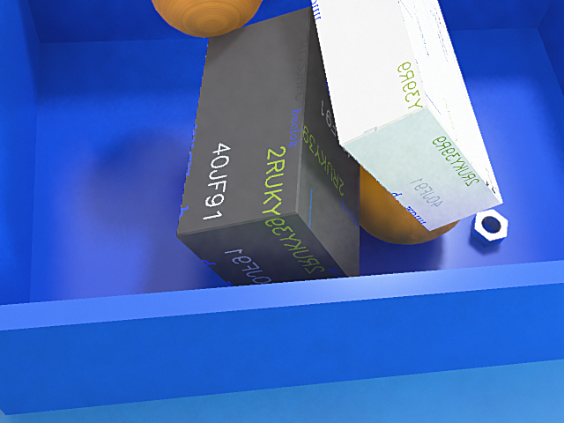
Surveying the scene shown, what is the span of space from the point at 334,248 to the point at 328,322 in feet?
0.128

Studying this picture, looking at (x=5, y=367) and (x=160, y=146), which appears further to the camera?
(x=160, y=146)

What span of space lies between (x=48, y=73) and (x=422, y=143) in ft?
0.943

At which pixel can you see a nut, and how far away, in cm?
[493, 222], 45.8 cm

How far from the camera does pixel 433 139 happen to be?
0.304m

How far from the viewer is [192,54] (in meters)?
0.507

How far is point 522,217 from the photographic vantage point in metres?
0.467

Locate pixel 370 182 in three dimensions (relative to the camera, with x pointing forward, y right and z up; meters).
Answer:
(0.401, 0.048, 0.016)

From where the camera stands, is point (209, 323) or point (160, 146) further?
point (160, 146)

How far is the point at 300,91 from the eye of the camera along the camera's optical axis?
345 mm

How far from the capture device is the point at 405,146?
306 millimetres

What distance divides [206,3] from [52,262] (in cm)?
17.2

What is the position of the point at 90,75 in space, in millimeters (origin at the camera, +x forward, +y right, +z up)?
(490, -127, 91)

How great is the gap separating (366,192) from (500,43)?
0.211 meters

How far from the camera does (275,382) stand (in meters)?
0.393

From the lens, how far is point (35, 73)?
476 millimetres

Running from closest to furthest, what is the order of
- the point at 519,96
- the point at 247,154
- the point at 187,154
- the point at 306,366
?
the point at 247,154 → the point at 306,366 → the point at 187,154 → the point at 519,96

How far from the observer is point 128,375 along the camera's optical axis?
1.147 feet
